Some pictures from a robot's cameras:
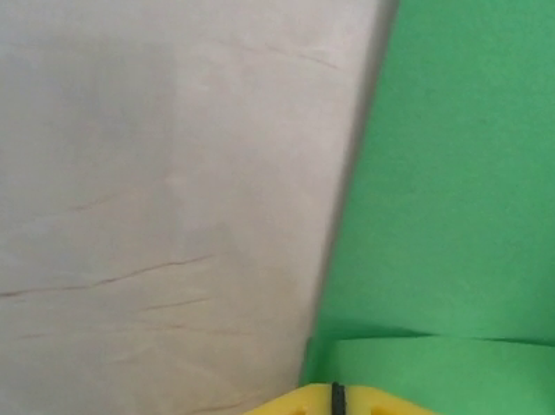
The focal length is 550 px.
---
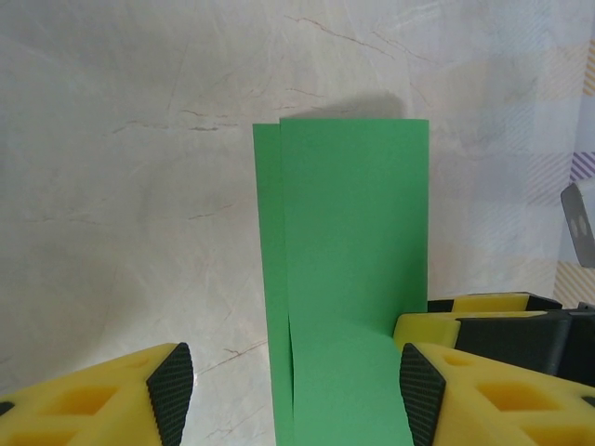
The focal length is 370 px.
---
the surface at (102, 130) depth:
94 mm
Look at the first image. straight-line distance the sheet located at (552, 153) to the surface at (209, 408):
83 mm
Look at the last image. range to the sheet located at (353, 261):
166 mm
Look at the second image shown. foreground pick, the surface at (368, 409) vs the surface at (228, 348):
the surface at (228, 348)
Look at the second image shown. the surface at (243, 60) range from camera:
121 mm
